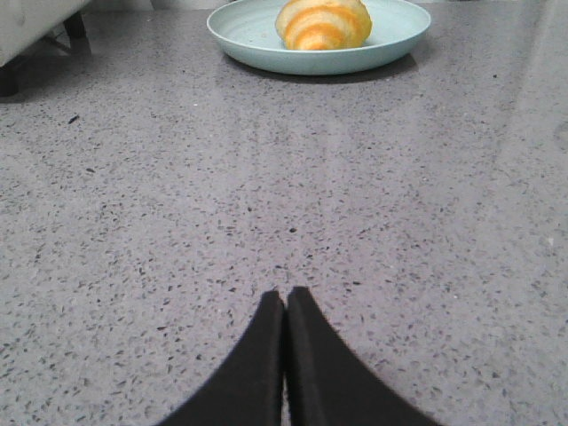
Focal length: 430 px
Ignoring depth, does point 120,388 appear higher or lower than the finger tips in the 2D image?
Lower.
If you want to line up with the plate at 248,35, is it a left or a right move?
Left.
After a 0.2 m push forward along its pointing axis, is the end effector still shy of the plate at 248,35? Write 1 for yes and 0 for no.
1
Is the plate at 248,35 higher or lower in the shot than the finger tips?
Higher.
